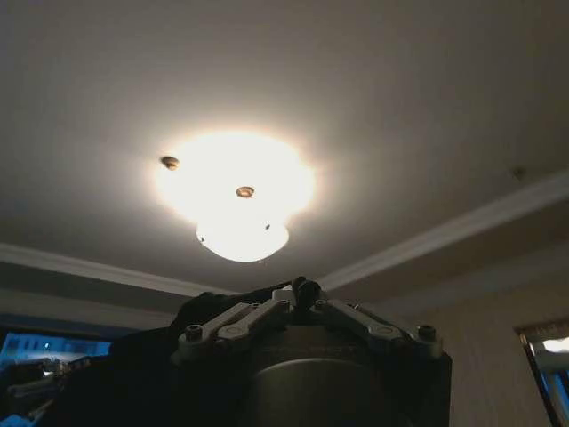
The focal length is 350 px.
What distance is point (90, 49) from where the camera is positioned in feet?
4.081

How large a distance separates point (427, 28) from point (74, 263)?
109.28 inches

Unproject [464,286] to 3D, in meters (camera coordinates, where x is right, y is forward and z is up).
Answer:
(1.603, 3.017, -0.617)

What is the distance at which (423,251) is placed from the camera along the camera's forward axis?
8.448 feet

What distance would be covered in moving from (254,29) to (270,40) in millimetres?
69

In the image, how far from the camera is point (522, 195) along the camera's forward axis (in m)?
2.112

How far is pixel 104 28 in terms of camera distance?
46.75 inches

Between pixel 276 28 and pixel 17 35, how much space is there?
0.890m

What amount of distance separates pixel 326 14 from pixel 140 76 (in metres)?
0.741

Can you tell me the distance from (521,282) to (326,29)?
8.419 ft

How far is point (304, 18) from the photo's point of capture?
1.187 metres

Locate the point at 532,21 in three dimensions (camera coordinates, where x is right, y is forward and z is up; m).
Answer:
(0.885, 1.217, 0.685)

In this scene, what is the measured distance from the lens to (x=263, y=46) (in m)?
1.272

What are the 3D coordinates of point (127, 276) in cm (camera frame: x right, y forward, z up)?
(-128.5, 290.8, -50.4)

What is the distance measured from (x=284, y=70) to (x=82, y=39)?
0.728 metres

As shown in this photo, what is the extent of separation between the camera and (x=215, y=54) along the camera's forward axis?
1.289 meters

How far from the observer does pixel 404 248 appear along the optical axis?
8.857ft

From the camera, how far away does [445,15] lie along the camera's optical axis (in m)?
1.189
